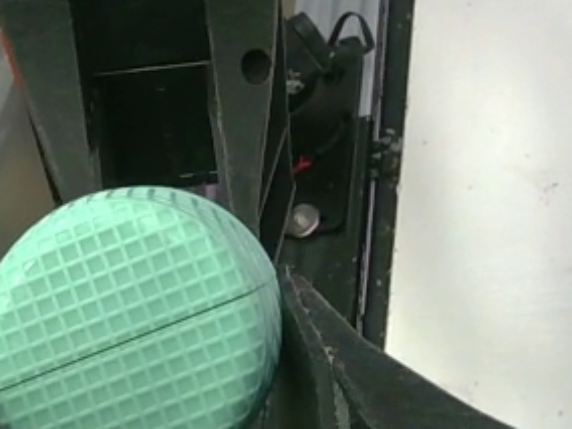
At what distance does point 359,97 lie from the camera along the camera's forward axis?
68.6 centimetres

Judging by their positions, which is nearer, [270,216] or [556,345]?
[270,216]

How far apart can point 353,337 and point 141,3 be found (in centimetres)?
14.2

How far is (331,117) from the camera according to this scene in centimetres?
65.7

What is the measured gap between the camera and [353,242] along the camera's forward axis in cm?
61.3

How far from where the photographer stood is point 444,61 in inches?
26.13

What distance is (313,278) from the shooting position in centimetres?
61.3

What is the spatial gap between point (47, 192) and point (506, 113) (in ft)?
1.579

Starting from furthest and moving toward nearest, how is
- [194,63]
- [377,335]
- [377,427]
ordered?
[377,335] > [194,63] > [377,427]

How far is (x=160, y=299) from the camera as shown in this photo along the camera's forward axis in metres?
0.107

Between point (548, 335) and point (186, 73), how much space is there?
35.3 cm

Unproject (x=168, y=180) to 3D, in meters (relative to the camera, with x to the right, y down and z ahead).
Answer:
(-0.040, -0.011, 0.261)

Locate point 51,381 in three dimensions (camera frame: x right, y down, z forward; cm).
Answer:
(-3.2, 2.2, 10.4)

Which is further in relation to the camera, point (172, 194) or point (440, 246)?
point (440, 246)

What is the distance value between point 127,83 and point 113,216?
135 mm

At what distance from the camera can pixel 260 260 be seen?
12.0 centimetres

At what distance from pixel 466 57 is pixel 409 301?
21.4 centimetres

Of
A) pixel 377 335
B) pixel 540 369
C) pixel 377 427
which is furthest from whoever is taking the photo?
pixel 377 335

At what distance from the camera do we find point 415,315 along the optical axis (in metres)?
0.558

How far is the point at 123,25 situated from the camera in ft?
0.727

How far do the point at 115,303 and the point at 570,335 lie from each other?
447mm

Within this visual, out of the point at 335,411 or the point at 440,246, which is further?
the point at 440,246

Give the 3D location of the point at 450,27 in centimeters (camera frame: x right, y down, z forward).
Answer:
(13.6, -15.8, 67.9)
